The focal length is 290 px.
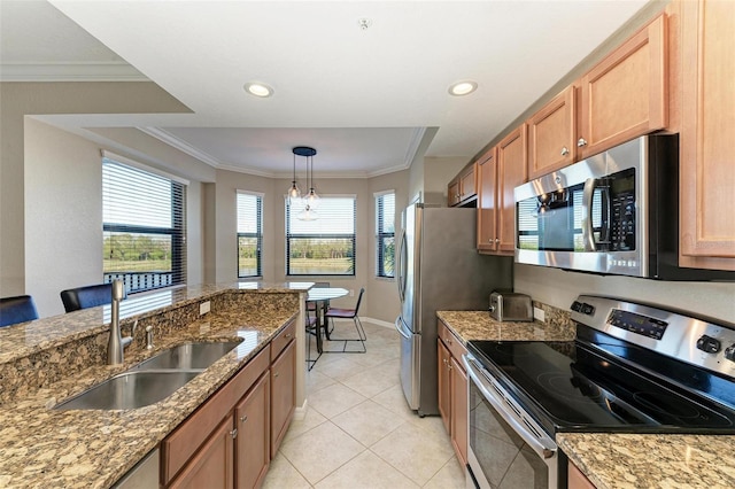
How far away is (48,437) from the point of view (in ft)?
2.56

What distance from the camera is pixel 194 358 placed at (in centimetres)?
168

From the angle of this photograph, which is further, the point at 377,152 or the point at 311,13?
the point at 377,152

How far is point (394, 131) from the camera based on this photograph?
338 cm

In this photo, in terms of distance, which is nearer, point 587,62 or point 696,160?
point 696,160

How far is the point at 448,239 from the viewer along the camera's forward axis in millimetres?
2400

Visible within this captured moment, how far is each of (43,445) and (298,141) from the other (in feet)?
11.7

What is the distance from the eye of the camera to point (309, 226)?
5.46m

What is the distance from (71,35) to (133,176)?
1794mm

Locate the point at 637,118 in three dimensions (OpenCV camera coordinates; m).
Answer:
(0.94, -0.44, 1.00)

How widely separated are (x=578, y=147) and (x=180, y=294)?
2601 millimetres

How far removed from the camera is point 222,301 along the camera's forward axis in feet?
7.77

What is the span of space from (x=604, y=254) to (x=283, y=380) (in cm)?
197

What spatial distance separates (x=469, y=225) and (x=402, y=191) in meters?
2.50

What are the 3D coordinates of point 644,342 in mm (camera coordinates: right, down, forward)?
(1162, 412, 1207)

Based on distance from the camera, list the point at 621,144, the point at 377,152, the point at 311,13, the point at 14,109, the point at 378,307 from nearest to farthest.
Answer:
the point at 621,144 → the point at 311,13 → the point at 14,109 → the point at 377,152 → the point at 378,307

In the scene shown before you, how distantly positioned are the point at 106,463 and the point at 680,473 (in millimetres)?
1387

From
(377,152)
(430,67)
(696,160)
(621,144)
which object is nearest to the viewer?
(696,160)

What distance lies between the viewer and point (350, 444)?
2.08 m

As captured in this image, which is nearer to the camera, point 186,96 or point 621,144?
point 621,144

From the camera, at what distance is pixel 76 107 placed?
2.27 metres

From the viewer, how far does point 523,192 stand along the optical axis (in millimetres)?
1621

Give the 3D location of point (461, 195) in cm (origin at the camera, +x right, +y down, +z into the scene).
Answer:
(93, -48, 285)
